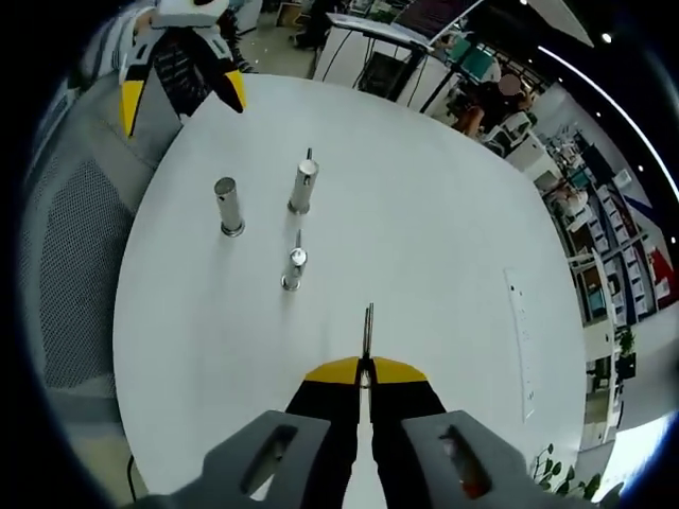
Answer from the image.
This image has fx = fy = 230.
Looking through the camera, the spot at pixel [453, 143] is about 48.3 cm away.
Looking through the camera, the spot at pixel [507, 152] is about 254.0 cm away.
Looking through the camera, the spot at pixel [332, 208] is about 26.2 cm away.
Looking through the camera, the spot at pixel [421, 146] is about 40.6 cm away.
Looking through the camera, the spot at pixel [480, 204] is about 40.3 cm away.
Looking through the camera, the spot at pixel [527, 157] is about 219.6 cm away.
